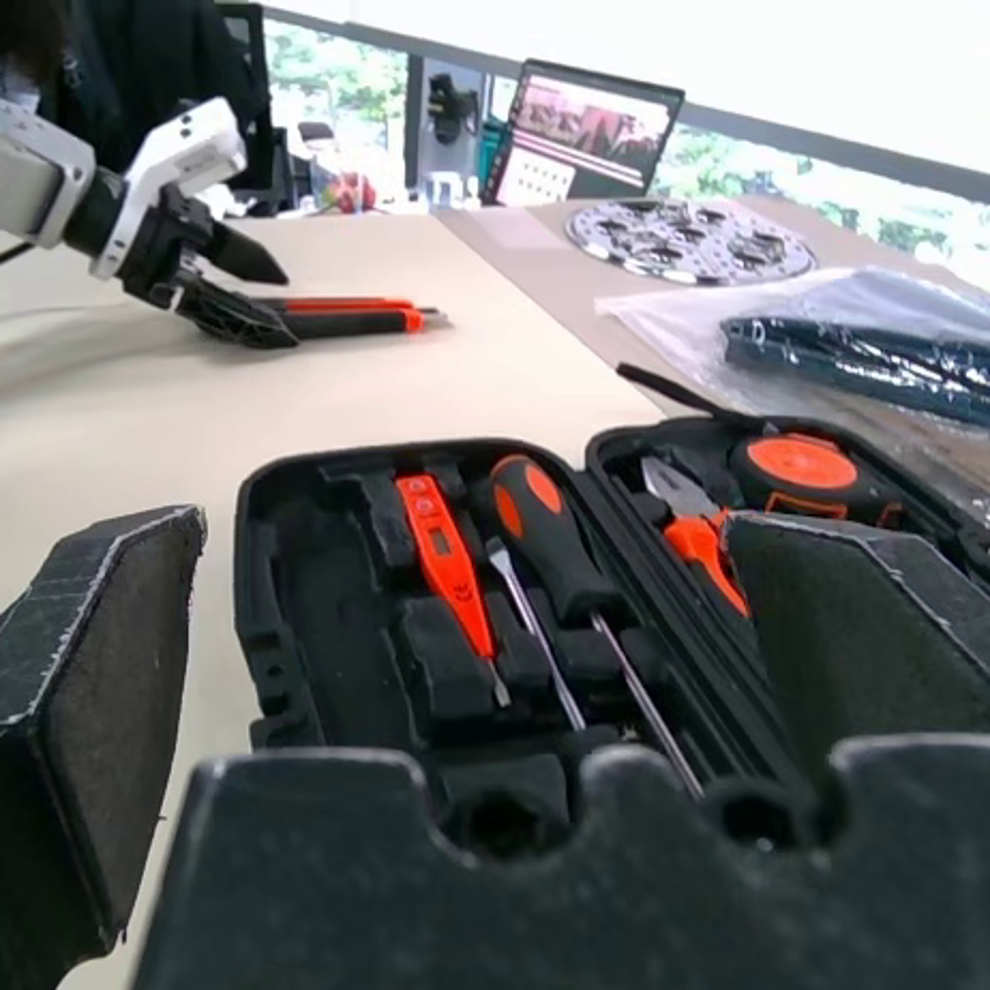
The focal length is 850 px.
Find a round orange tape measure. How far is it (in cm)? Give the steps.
Position in the image: (789, 472)
Opposite edges: (732, 466), (883, 485)
Apparent size = √((883 - 732)² + (485 - 466)²) = 152 px
True size ≈ 6.5 cm
Depth = focal length · true size / apparent size = 850 · 6.5 / 152 = 36.3 cm
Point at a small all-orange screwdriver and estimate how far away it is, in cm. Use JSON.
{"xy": [446, 562], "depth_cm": 31.9}
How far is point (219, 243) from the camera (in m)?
0.50
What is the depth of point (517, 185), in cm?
112.0
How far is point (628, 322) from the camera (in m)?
0.58
